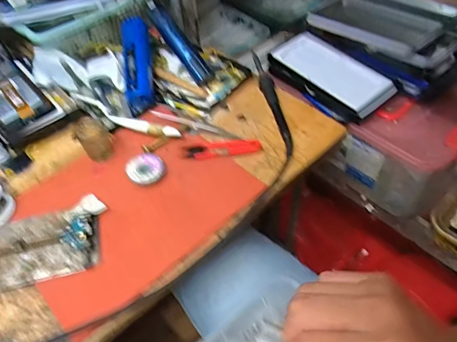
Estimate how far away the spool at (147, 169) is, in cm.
48.8
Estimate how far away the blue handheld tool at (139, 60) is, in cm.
57.0
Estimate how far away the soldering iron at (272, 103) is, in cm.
56.0
